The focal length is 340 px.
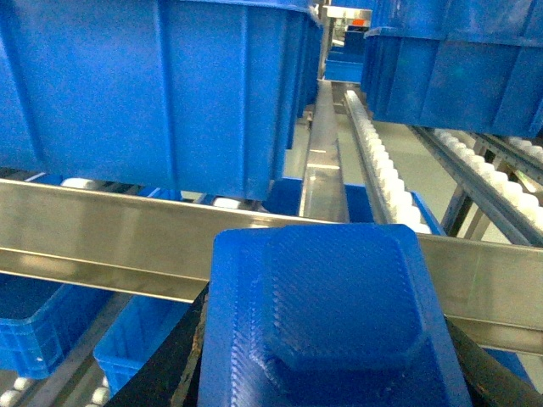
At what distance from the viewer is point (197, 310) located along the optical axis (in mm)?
75

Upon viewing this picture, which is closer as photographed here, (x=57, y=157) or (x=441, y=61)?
(x=57, y=157)

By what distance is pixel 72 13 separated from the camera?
0.255 meters

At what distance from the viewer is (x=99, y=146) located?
30.7 cm

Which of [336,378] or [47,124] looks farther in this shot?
[47,124]

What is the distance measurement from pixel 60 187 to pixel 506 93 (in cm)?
71.4

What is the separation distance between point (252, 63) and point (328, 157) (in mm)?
174

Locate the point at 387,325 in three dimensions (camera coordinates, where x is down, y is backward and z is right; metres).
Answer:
(0.020, -0.062, 0.019)

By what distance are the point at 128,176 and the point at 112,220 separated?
0.207 ft

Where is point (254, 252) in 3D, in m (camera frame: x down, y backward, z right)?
(0.008, -0.069, -0.005)

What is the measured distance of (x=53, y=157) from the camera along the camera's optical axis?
1.046 ft

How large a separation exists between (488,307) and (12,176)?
425 millimetres

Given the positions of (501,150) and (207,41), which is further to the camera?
(501,150)

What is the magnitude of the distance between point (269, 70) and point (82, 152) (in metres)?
0.188

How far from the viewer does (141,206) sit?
264mm

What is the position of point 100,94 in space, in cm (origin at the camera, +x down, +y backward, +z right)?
(-9.8, -28.4, -14.9)

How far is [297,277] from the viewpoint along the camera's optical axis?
0.065m

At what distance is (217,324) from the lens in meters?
0.064

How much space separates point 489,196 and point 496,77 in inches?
12.51

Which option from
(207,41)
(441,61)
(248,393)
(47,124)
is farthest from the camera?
(441,61)

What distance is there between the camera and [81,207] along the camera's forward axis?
270 mm

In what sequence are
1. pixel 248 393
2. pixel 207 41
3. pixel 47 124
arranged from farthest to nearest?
pixel 47 124 → pixel 207 41 → pixel 248 393

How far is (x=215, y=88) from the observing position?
0.887 feet
